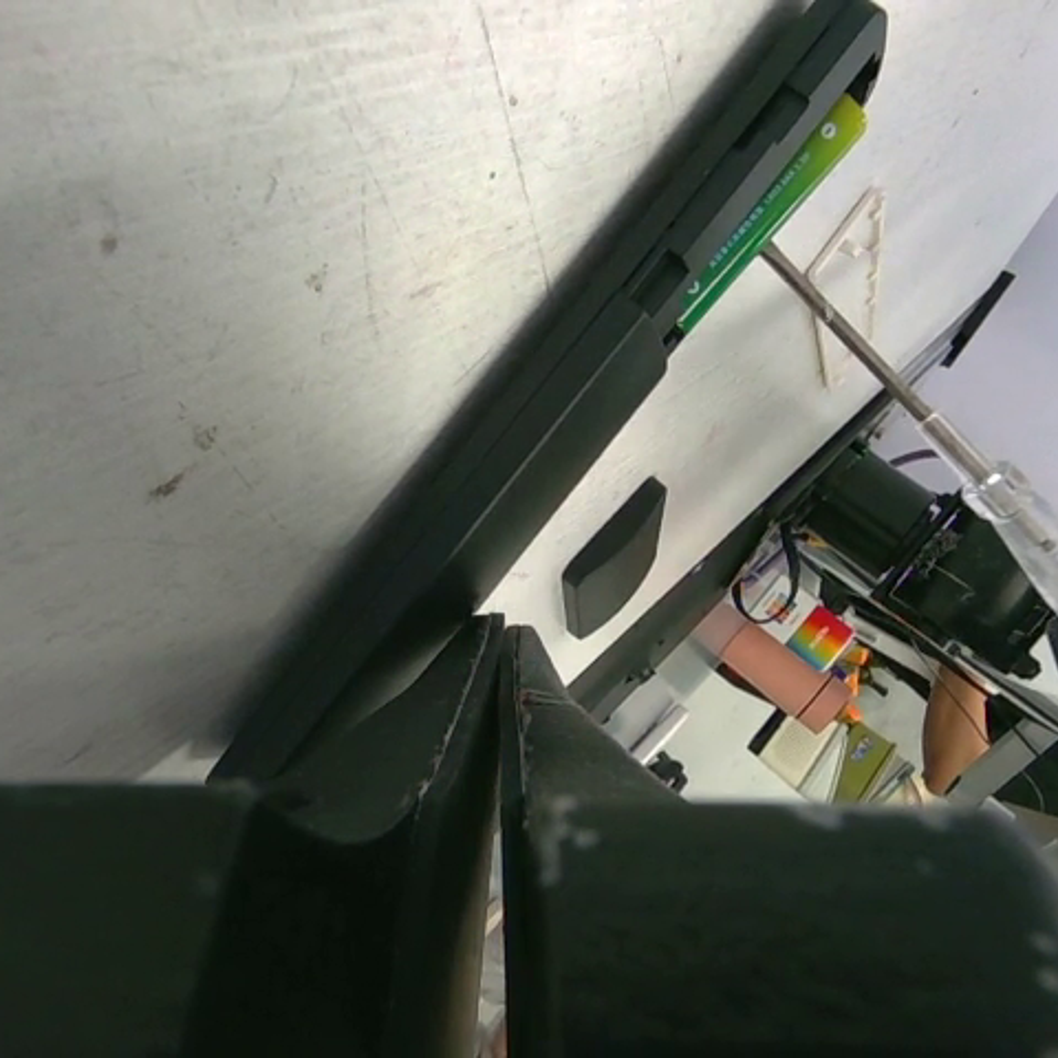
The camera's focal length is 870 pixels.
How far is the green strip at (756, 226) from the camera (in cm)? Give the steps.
Physical span ≈ 4.2 cm
Opposite edges: (681, 314), (859, 107)
Apparent span = sqrt((859 - 681)^2 + (314 - 107)^2) = 273 px
Distance from the camera = focal length * physical span / apparent span = 870 * 4.2 / 273 = 13.4 cm
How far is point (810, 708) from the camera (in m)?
0.925
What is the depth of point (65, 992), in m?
0.030
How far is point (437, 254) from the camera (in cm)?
9.8
